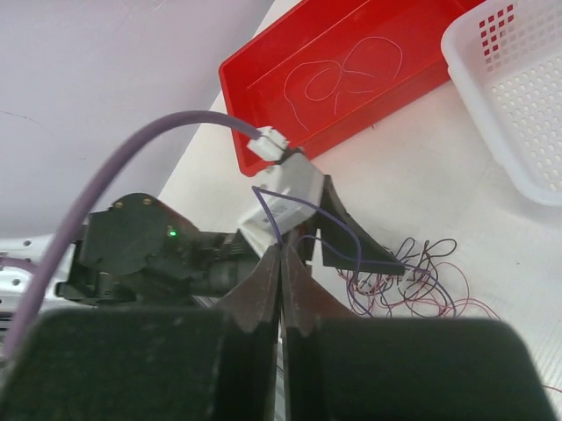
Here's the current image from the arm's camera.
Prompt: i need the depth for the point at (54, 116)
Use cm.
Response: 65.6 cm

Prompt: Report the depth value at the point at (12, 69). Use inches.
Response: 23.0 in

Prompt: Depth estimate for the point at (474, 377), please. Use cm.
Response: 2.9 cm

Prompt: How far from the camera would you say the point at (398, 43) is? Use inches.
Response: 22.9 in

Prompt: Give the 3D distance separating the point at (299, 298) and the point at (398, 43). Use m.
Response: 0.616 m

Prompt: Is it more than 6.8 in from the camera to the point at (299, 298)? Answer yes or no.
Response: no

